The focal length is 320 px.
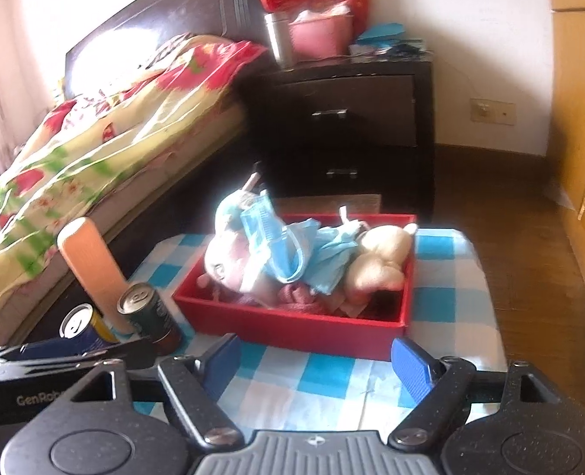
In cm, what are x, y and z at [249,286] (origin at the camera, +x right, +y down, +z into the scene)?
(-4.7, 5.4, 35.0)

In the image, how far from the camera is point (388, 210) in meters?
0.93

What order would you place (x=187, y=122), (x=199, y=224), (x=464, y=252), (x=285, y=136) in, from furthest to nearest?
(x=285, y=136), (x=199, y=224), (x=187, y=122), (x=464, y=252)

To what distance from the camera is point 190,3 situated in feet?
3.28

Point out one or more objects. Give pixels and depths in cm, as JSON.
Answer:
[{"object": "tall peach ribbed bottle", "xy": [91, 264], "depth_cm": 35.6}, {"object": "cream plush toy", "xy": [377, 260], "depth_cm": 33.4}, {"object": "dark green can", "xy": [149, 316], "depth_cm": 34.9}, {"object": "red box", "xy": [296, 327], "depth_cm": 32.7}, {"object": "blue can", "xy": [82, 327], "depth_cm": 30.2}, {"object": "pink plush pig", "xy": [222, 264], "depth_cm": 39.7}]

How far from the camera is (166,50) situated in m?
1.04

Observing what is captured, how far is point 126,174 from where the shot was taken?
0.57 meters

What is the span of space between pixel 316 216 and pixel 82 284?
341mm

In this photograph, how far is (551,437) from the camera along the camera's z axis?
0.129 feet

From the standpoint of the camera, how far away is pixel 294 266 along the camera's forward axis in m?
0.34

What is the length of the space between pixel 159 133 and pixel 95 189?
0.20 meters

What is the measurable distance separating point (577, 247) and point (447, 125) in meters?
0.63

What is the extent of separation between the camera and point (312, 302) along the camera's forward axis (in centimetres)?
34.4

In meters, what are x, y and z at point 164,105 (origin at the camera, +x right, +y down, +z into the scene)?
(-0.349, -0.361, 0.773)

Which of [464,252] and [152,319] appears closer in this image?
[152,319]

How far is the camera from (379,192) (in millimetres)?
903

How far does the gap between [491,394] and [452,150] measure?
3.906 feet

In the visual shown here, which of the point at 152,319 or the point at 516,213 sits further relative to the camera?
the point at 516,213
